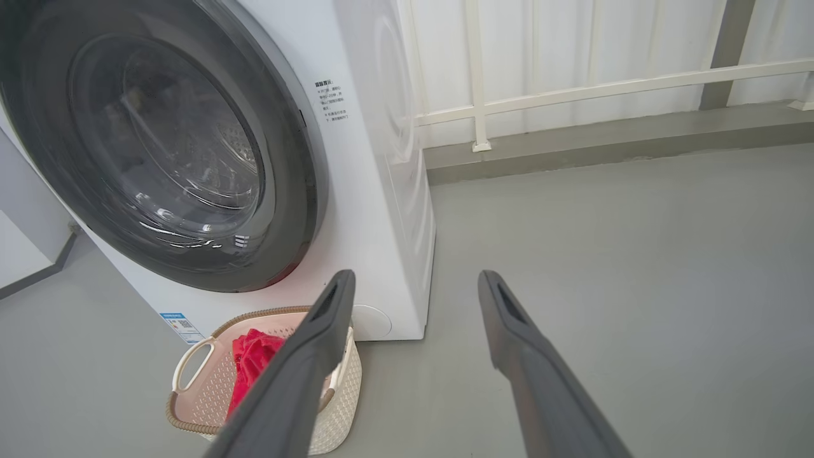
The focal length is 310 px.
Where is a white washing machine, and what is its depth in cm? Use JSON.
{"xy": [207, 119], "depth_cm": 44.6}
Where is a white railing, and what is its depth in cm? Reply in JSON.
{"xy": [481, 109], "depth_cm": 117.8}
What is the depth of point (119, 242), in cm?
52.5
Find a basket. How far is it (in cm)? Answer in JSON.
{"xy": [199, 399], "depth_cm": 51.7}
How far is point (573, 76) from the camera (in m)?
1.16
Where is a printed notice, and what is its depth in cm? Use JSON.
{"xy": [176, 320], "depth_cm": 69.3}
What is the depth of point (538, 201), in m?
1.01
